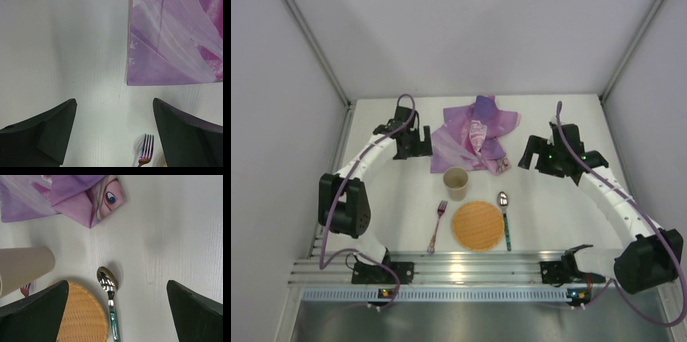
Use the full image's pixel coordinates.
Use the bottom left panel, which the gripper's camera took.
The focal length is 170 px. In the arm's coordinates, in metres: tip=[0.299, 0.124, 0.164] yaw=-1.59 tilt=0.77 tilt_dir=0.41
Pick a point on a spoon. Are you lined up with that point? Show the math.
Spoon: pixel (108, 287)
Where the gripper would land, going straight down: (151, 256)
Error right in the picture ≈ -0.077 m
Error up in the picture ≈ -0.065 m
Picture right, in the arm's axes = (cos(yaw), sin(yaw)) = (cos(-1.59), sin(-1.59)) = (-0.019, -1.000)
Picture up, in the arm's axes = (-sin(yaw), cos(yaw)) = (1.000, -0.019)
Move = error right * picture right + error up * picture up = -0.077 * (-0.019, -1.000) + (-0.065) * (1.000, -0.019) = (-0.064, 0.078) m
New position = tip + move = (0.299, 0.124) + (-0.064, 0.078) = (0.235, 0.202) m
Length of the move = sqrt((-0.064)^2 + 0.078^2) = 0.101 m
Lined up (within 0.02 m)? 0.101 >= 0.02, so no
